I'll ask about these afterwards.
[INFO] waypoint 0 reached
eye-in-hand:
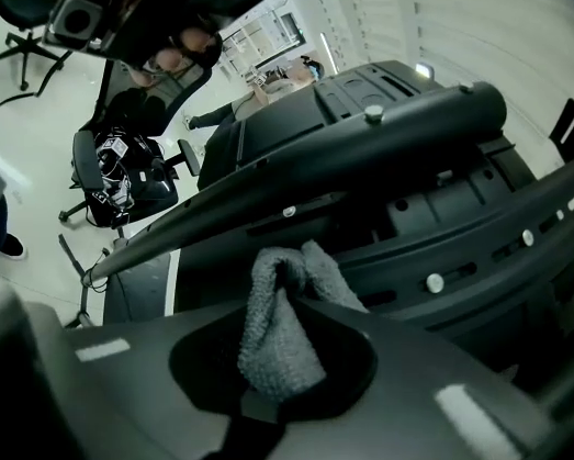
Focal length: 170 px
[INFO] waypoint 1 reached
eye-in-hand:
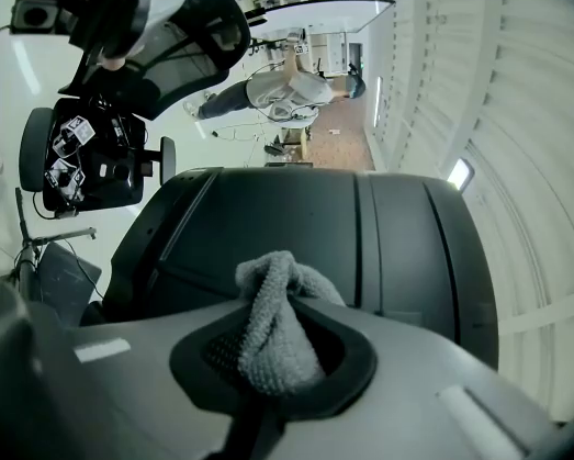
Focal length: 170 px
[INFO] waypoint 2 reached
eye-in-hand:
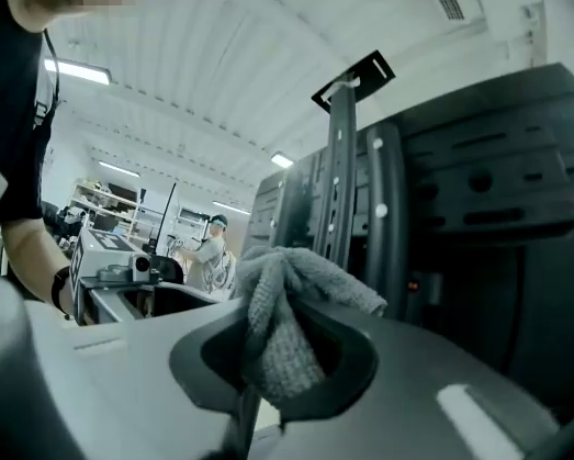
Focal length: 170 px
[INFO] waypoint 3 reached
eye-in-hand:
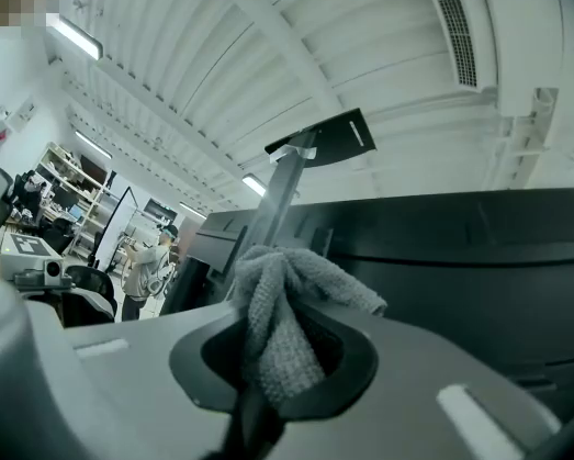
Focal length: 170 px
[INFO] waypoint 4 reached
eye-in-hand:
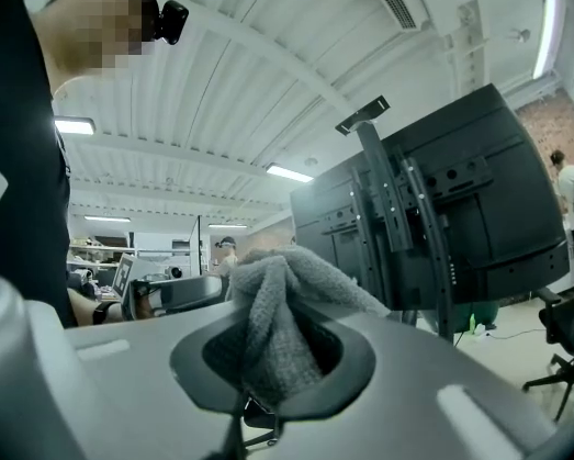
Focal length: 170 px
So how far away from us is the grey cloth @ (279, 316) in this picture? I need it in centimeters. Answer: roughly 9.2 centimetres
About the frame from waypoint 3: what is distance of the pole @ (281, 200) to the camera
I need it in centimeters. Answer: roughly 24.6 centimetres
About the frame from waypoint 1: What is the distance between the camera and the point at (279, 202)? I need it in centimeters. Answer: roughly 29.4 centimetres
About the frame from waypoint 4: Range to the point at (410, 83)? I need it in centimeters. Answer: roughly 126.1 centimetres
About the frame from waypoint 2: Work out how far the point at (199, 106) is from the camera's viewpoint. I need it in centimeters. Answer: roughly 166.0 centimetres
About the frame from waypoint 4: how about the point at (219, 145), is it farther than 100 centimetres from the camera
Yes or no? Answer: yes
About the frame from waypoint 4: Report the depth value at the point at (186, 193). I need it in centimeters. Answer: roughly 330.3 centimetres
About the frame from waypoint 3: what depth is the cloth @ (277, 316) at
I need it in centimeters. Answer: roughly 8.6 centimetres
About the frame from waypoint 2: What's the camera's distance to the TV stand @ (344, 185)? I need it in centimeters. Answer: roughly 27.9 centimetres
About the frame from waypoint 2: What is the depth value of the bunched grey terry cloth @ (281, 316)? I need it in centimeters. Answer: roughly 8.4 centimetres
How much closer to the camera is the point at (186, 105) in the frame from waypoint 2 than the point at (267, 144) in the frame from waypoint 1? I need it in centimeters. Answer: 167.8 centimetres
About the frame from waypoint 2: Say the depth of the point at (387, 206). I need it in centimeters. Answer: roughly 16.6 centimetres
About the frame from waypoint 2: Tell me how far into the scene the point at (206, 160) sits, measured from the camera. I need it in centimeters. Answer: roughly 305.2 centimetres
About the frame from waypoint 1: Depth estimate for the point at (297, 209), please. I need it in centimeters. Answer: roughly 27.9 centimetres
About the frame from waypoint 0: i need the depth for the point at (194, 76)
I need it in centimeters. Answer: roughly 55.5 centimetres
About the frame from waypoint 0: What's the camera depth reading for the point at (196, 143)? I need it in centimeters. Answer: roughly 173.9 centimetres
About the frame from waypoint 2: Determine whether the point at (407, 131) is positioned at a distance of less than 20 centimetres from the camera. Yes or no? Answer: no
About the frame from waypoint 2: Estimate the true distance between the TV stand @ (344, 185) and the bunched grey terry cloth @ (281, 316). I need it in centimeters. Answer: roughly 25.3 centimetres
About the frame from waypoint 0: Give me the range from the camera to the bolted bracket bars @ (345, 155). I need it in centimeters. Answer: roughly 10.6 centimetres
